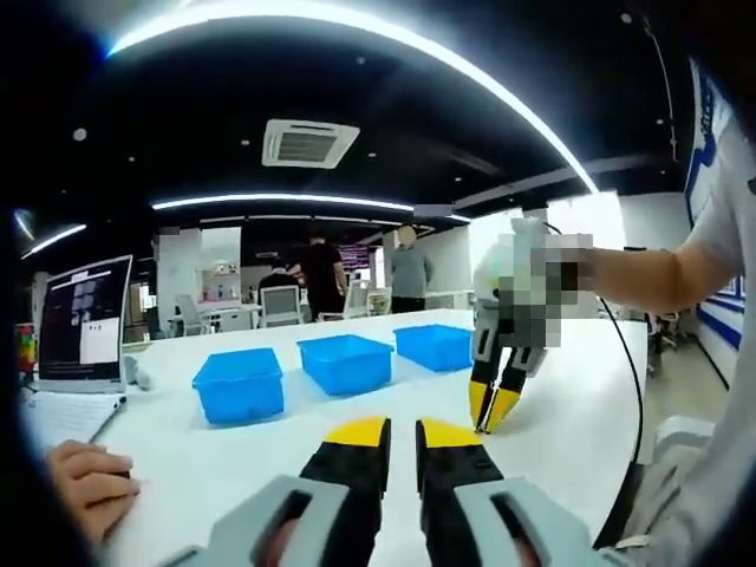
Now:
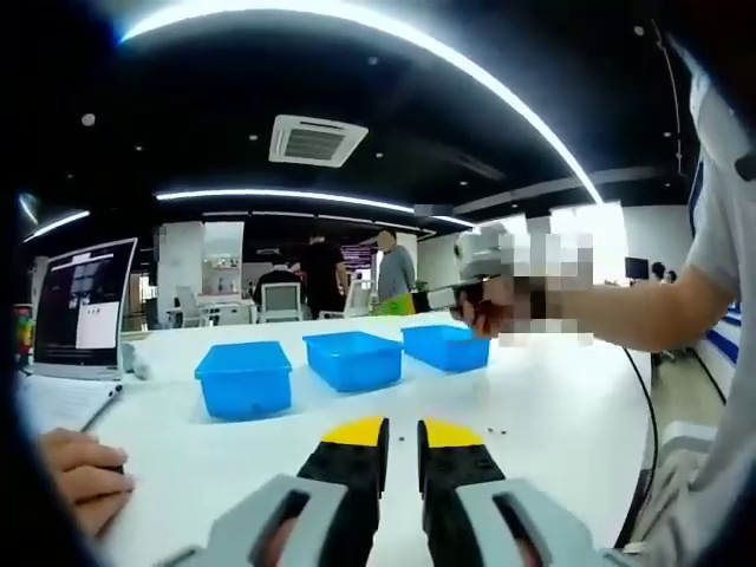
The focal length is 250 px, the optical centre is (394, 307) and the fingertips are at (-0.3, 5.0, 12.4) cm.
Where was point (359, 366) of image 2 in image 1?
[351, 369]
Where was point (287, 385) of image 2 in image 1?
[280, 391]
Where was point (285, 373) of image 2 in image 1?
[277, 379]
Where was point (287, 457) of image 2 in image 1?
[286, 459]
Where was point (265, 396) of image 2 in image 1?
[259, 402]
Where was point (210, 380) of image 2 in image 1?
[207, 389]
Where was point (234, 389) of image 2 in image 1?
[230, 396]
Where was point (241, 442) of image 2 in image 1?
[238, 446]
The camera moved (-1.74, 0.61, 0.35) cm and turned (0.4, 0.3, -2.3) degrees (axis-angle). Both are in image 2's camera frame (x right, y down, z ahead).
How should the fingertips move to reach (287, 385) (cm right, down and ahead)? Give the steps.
Same point in image 1: (280, 391)
Lens distortion: too large to triangulate
Estimated depth ≈ 26.3 cm
Right of the camera ≈ -12.6 cm
Down from the camera ≈ 9.2 cm
Offset = (right, down, depth) - fingertips = (-12.6, 9.2, 26.3) - (-0.3, 5.0, 12.4) = (-12.3, 4.2, 13.9) cm
Would closing now pinch that exact spot? no
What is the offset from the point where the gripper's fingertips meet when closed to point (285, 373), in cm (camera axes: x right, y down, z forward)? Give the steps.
Same point in image 1: (277, 379)
Lens distortion: too large to triangulate
Estimated depth ≈ 26.1 cm
Right of the camera ≈ -12.6 cm
Down from the camera ≈ 7.7 cm
Offset = (right, down, depth) - fingertips = (-12.6, 7.7, 26.1) - (-0.3, 5.0, 12.4) = (-12.3, 2.7, 13.7) cm
Would closing now pinch that exact spot? no
